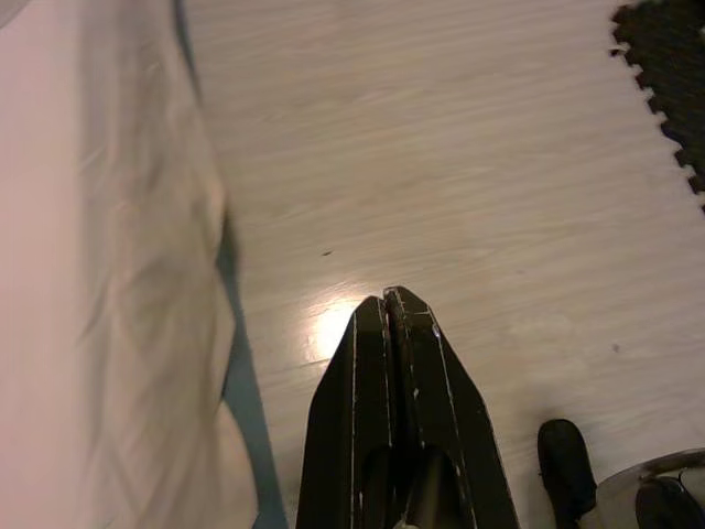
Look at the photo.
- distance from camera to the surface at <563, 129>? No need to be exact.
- 84 centimetres
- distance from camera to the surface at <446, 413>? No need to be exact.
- 7 centimetres
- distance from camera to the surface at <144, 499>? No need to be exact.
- 24 centimetres
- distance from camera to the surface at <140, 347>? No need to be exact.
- 28 centimetres
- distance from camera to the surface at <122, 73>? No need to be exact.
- 38 centimetres
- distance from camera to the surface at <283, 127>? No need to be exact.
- 83 centimetres
